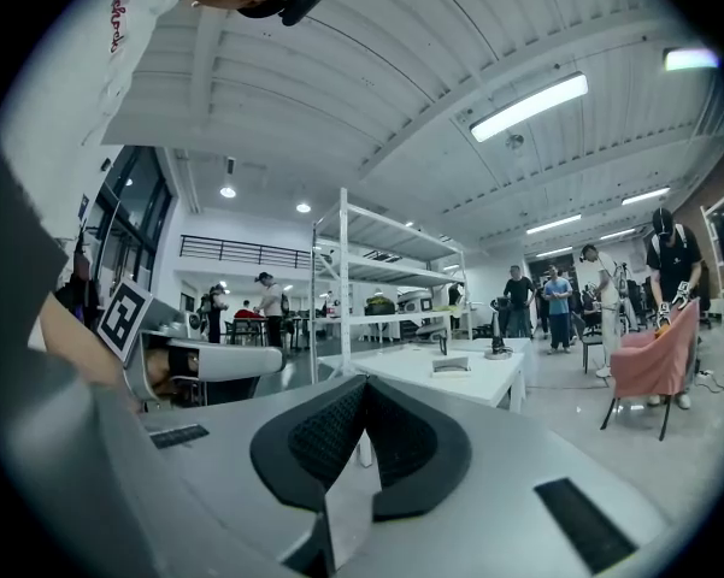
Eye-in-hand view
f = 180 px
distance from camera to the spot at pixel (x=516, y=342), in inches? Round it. I'd say 56 inches.
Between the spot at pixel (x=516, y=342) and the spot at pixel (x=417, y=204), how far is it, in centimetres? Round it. Around 264 centimetres, point to point.
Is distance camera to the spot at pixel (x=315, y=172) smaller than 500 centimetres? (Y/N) Y
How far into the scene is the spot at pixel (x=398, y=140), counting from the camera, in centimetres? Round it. Roughly 156 centimetres.
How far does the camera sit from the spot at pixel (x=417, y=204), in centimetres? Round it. Close to 298 centimetres.
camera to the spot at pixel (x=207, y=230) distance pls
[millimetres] 5221 millimetres.
